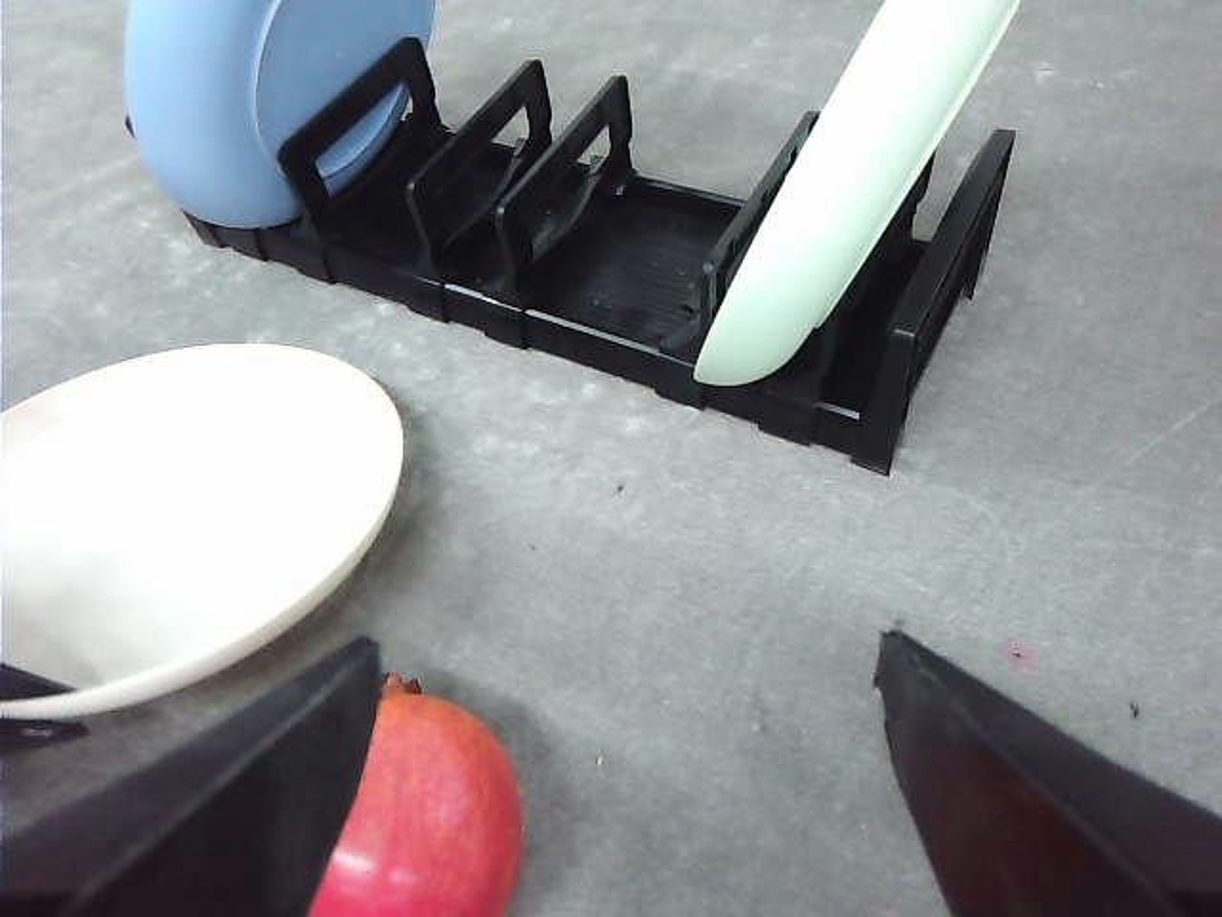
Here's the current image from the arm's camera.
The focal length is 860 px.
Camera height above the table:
0.293m
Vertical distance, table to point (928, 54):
0.168m
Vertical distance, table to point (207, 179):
0.075m
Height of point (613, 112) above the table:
0.057m
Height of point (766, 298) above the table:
0.108m
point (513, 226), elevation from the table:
0.064m
